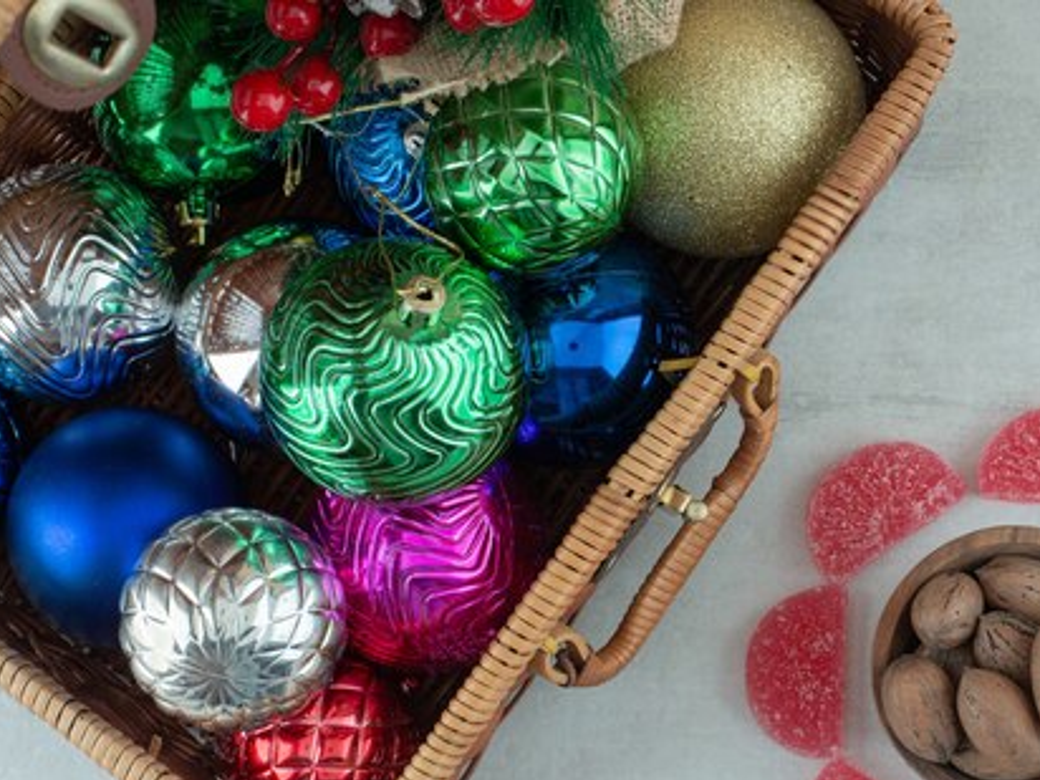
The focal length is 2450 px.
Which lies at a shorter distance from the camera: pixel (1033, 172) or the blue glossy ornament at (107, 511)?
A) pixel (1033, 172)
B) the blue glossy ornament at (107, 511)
B)
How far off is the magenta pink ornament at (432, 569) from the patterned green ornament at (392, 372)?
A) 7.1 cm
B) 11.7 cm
A)
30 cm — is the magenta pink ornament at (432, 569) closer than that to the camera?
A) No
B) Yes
A)
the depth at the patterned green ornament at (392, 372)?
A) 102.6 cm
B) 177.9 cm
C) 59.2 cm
C)
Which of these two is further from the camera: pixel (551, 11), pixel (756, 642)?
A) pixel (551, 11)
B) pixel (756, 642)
B)
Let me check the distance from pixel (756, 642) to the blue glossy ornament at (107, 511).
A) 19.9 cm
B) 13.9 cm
A)
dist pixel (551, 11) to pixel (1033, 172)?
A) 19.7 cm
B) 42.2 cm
A)
